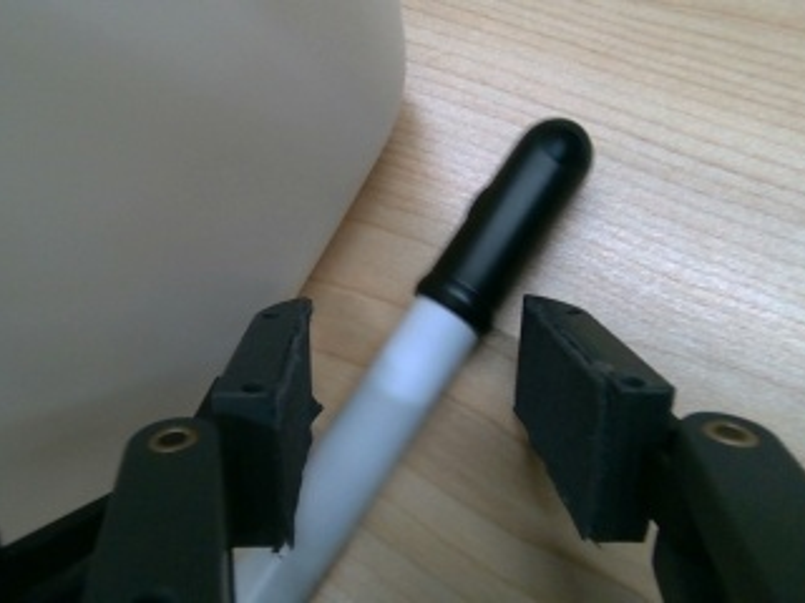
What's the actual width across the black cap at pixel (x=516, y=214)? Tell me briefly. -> My estimate is 1.2 centimetres.
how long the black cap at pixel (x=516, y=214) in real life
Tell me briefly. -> around 3.8 centimetres
